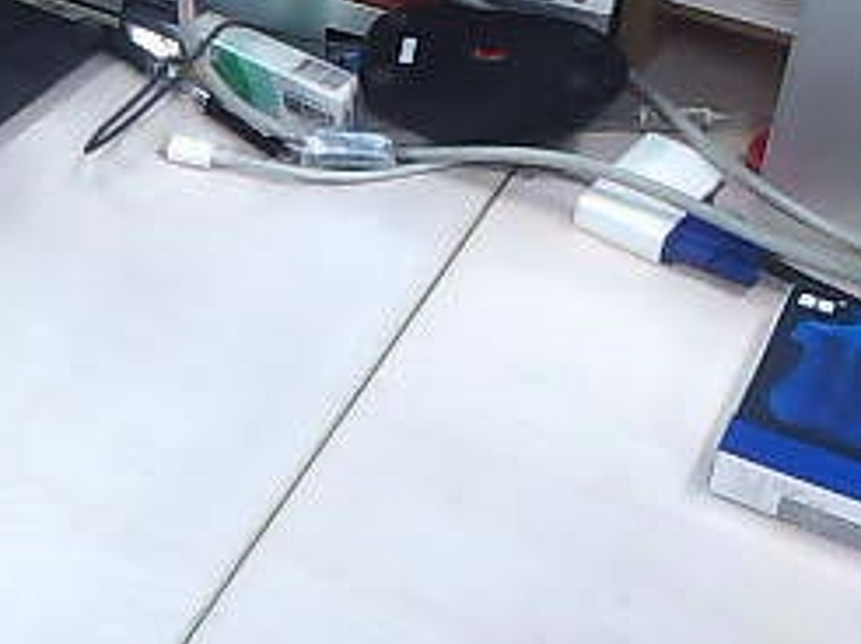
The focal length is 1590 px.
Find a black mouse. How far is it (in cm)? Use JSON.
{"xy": [449, 75], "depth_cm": 67.3}
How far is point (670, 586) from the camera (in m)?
0.526
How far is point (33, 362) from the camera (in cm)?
61.4
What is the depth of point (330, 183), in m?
0.685
